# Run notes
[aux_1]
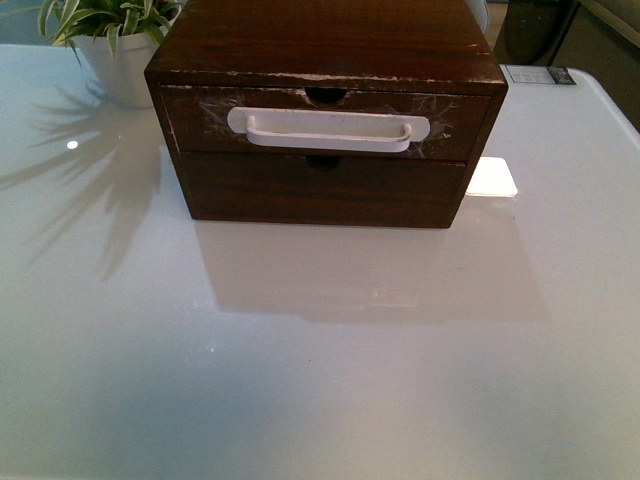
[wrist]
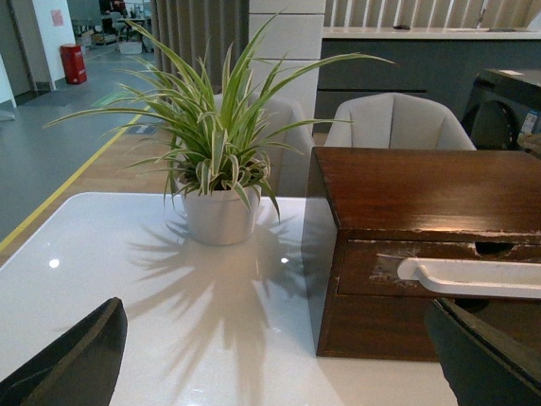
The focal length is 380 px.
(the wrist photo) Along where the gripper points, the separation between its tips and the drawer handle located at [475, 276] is 256 millimeters.
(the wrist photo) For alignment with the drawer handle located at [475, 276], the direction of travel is right.
